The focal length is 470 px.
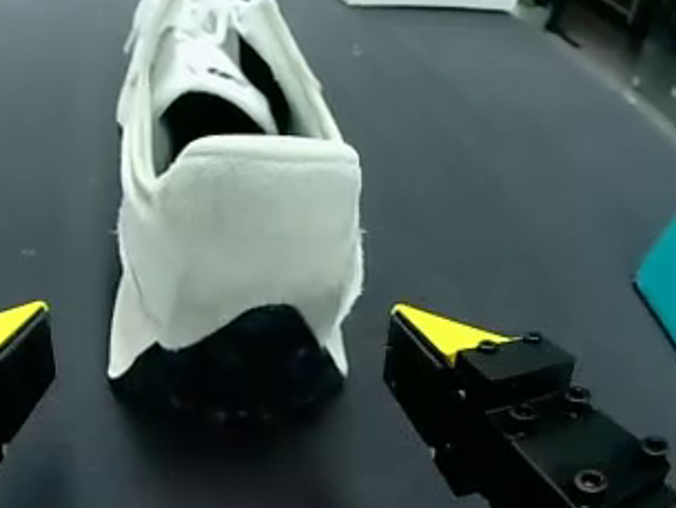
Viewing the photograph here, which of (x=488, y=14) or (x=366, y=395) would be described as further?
(x=488, y=14)

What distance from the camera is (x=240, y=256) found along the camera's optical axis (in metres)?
0.122

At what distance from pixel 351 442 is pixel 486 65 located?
0.402 m

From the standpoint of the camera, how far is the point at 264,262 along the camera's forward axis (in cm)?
12.5

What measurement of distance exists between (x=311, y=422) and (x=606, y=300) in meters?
0.194

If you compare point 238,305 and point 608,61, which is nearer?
point 238,305

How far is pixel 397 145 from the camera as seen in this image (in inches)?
12.21

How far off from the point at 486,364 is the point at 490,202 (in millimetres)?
232

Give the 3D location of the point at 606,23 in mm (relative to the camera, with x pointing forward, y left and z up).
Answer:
(3690, -2799, 1980)

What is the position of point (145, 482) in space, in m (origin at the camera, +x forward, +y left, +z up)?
(0.145, 0.062, -0.086)

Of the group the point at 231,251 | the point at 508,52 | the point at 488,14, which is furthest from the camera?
the point at 488,14

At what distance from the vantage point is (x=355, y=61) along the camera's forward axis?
1.257 feet

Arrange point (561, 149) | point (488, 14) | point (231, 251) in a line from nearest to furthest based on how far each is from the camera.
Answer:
point (231, 251), point (561, 149), point (488, 14)

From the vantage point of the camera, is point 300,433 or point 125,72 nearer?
point 300,433

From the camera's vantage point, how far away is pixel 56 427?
0.478 feet

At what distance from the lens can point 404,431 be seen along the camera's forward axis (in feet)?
0.601

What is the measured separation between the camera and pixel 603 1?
11.549 feet

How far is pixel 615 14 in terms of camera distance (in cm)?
356.2

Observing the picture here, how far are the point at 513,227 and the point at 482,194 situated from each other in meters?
0.032

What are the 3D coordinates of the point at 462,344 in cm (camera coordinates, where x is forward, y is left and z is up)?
(9.1, -2.5, -1.9)

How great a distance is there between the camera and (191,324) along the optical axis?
0.131m

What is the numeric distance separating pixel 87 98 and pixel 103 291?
0.532 ft

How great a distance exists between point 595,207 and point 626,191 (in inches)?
2.41
